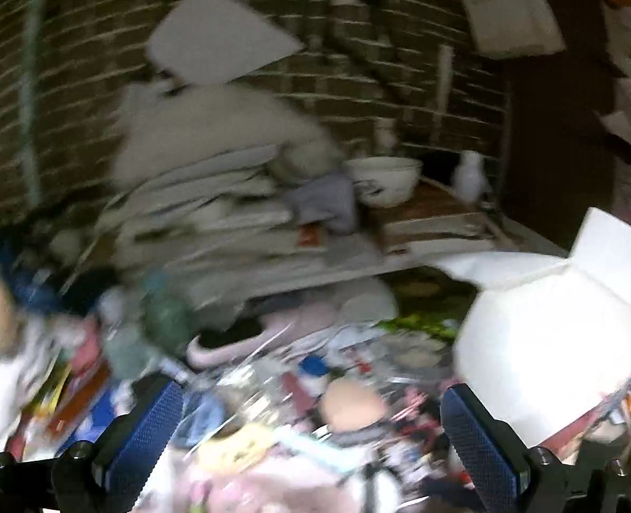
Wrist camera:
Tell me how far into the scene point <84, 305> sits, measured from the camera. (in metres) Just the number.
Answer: 0.287
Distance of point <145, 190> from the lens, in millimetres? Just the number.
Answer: 407
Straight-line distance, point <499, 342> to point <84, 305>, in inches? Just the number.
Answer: 16.1
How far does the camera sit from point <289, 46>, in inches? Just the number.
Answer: 23.1
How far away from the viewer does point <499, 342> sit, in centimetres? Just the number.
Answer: 22.8
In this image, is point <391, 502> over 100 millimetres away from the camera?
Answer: yes
